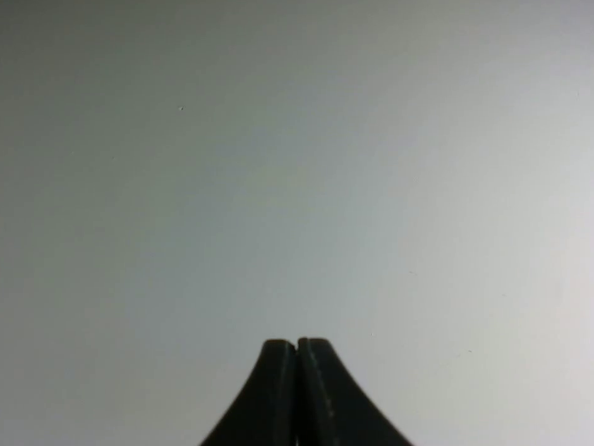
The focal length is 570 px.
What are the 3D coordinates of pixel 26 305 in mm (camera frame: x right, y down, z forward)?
(-412, 125, 861)

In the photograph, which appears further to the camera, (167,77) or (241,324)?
(167,77)

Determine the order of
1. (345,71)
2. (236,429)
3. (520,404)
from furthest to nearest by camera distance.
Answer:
(345,71), (520,404), (236,429)

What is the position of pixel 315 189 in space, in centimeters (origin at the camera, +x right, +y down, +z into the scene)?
(2.8, -5.1, 87.1)

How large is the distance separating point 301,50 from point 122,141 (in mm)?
323

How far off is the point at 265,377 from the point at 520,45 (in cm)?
91.8

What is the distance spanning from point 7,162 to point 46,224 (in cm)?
13.5

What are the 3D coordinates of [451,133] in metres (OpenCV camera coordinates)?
(0.232, -0.134, 0.873)

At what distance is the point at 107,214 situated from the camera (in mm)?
895

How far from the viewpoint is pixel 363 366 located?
0.79 meters

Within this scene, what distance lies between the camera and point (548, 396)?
0.76m

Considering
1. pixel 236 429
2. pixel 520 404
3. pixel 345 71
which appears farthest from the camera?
pixel 345 71

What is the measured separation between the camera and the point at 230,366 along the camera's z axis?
0.81 m

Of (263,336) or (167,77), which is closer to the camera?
(263,336)

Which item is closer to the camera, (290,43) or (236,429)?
(236,429)

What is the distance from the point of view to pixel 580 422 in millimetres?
753

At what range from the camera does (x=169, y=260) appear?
2.838 feet

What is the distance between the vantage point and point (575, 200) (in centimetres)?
83.1

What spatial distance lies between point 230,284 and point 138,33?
0.46 metres

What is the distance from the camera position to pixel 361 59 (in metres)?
0.91

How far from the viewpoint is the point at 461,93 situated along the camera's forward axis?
88.6 centimetres

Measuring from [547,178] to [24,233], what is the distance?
79.5 centimetres

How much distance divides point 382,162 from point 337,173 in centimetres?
7.0
